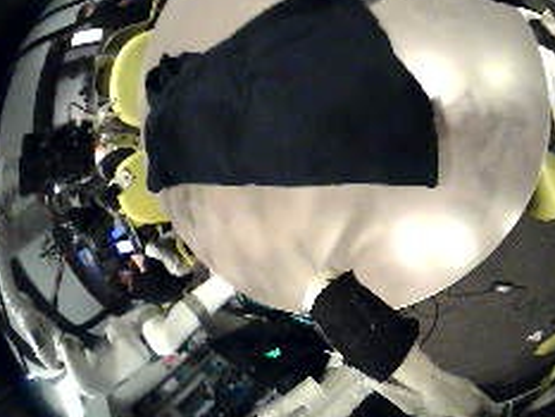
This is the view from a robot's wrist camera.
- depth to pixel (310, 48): 144 mm.
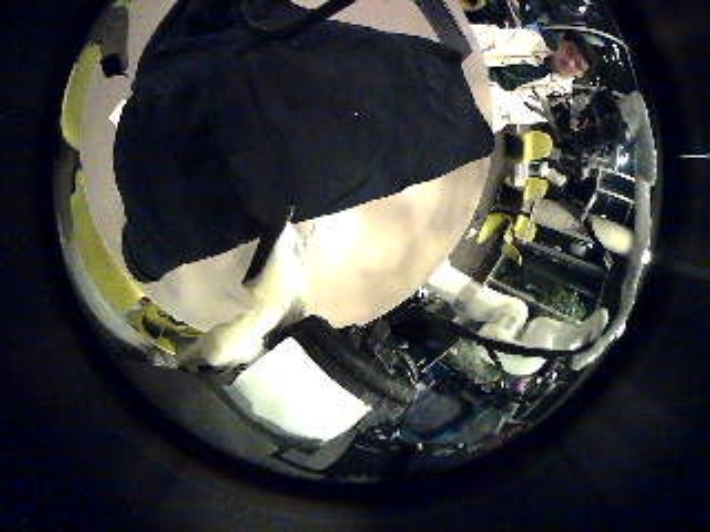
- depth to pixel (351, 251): 230 mm.
